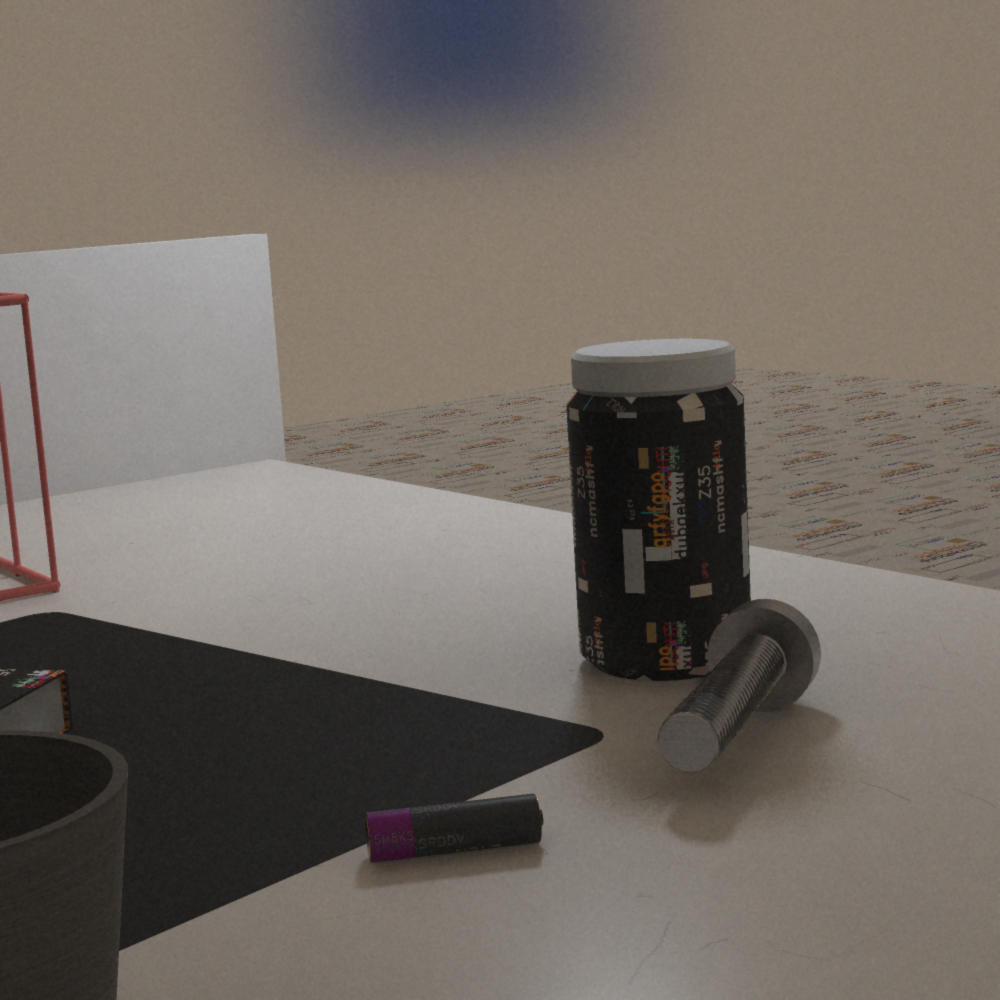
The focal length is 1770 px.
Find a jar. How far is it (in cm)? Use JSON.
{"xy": [657, 503], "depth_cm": 65.1}
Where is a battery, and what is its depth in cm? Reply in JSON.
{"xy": [453, 827], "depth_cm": 50.7}
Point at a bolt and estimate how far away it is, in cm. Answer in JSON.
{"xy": [742, 680], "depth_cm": 57.7}
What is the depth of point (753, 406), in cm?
564.9
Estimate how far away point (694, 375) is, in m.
0.648
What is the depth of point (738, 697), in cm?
56.5
